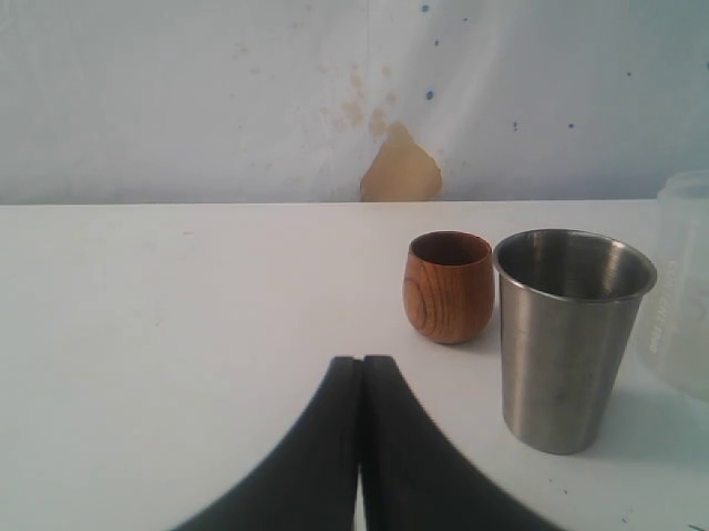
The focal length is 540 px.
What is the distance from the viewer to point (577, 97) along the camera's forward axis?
0.68m

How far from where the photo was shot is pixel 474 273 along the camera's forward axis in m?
0.40

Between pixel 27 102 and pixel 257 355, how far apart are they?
51.7 cm

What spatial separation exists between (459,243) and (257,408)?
20.4 centimetres

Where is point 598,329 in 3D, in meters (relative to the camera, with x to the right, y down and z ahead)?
(0.130, 0.047, 0.292)

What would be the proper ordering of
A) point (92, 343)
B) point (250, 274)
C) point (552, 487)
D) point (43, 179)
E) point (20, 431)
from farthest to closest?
point (43, 179) > point (250, 274) > point (92, 343) > point (20, 431) > point (552, 487)

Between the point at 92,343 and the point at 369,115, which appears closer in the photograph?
the point at 92,343

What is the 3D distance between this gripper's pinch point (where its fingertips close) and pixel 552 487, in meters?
0.26

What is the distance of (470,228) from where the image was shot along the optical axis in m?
0.65

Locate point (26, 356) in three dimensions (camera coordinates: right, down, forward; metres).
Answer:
(-0.265, 0.094, 0.447)

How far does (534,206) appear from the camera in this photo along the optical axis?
0.70 meters

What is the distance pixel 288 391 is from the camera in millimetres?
400

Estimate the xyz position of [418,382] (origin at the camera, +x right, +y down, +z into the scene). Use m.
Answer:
(0.048, 0.104, 0.404)

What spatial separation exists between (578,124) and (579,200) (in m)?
0.11

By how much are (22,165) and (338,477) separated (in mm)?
826

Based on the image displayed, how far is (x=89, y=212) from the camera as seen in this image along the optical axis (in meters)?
0.72

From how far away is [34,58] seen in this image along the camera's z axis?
2.251ft

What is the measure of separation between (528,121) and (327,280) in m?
0.35

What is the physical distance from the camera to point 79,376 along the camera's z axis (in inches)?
16.65

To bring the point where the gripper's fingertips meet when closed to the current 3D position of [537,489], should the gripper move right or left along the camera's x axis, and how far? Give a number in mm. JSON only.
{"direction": "right", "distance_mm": 106}

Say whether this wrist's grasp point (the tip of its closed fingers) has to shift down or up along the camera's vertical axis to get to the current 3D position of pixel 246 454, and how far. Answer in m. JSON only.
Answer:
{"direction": "down", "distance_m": 0.103}

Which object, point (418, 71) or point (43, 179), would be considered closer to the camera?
point (418, 71)

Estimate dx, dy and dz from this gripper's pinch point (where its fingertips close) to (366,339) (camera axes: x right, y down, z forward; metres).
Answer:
(0.009, 0.050, 0.336)

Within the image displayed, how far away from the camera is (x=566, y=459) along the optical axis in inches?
13.34

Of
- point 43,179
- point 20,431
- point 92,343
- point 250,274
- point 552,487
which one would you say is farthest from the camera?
point 43,179

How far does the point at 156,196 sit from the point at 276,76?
243 millimetres

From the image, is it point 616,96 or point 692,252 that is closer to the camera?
point 692,252
